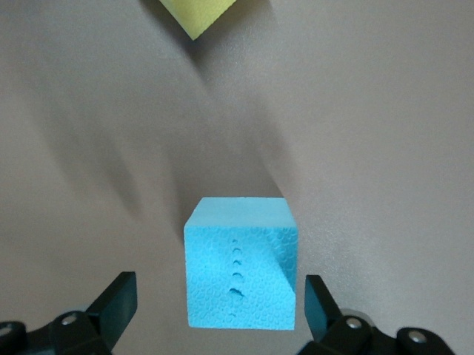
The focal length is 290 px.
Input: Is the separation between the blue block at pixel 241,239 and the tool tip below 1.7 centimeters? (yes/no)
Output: No
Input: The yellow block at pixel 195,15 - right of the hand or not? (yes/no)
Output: No
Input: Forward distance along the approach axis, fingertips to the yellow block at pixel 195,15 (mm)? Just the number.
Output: 9
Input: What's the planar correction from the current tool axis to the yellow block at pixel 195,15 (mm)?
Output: left: 14; up: 155
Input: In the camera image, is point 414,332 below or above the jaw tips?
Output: Below
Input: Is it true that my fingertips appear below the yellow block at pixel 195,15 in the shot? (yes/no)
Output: Yes
